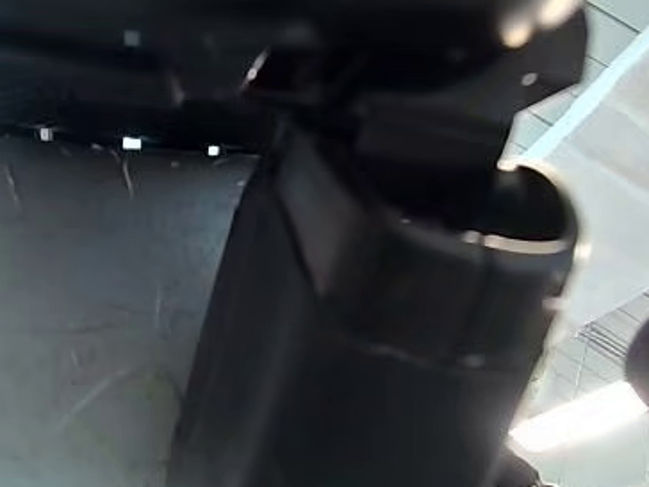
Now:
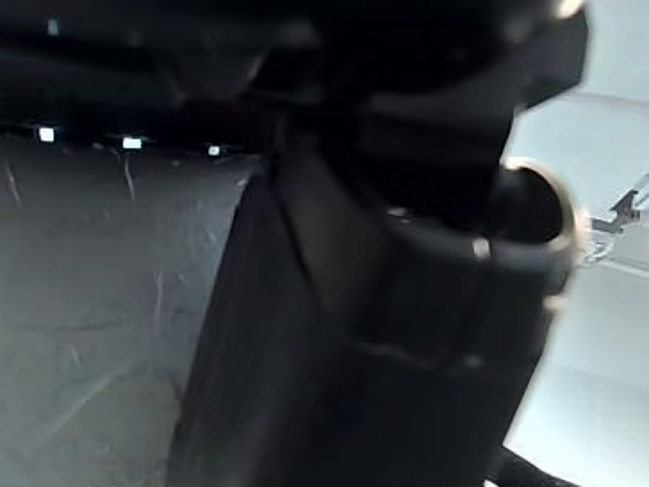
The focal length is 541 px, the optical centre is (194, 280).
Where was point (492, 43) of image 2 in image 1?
on the gripper
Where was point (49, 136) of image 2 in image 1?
moved
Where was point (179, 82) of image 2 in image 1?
on the gripper
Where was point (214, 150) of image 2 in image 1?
moved
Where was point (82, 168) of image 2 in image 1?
moved
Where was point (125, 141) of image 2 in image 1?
moved
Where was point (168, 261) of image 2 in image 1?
moved
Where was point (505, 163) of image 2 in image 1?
on the gripper
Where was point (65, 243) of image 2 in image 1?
moved
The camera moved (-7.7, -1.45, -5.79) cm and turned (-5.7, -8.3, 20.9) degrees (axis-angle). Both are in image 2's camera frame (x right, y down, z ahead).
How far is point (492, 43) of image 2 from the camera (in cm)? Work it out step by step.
Match in image 1: it moves with the camera, so can't triangulate
Estimated depth ≈ 4.9 cm
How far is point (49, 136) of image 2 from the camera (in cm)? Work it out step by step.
Match in image 1: it moved, so can't triangulate
Estimated depth ≈ 7.6 cm
